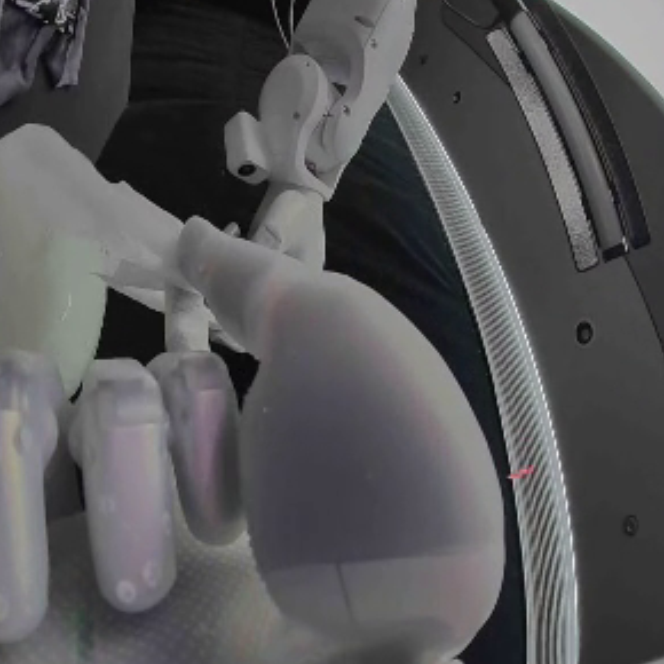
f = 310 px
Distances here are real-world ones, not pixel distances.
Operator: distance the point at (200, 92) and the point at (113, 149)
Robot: 21.8 in
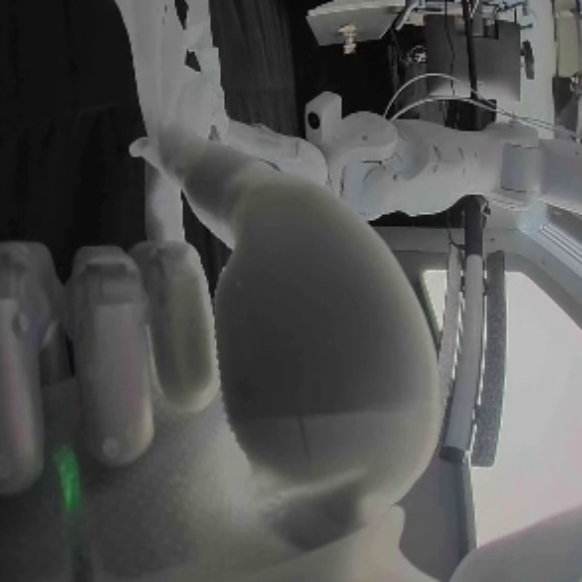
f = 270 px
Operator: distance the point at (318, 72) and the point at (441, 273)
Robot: 72.1 in
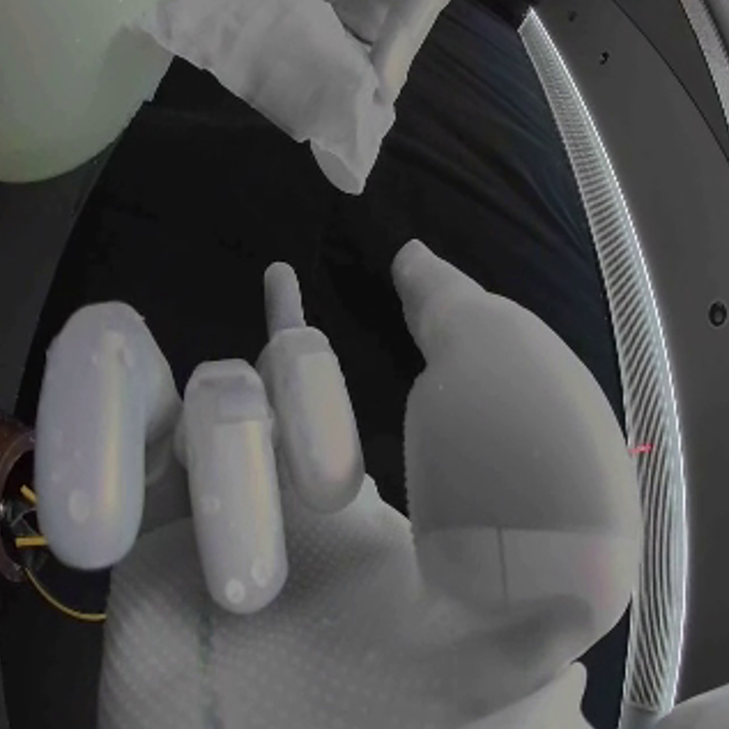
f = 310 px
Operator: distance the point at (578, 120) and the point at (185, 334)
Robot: 86.1 in
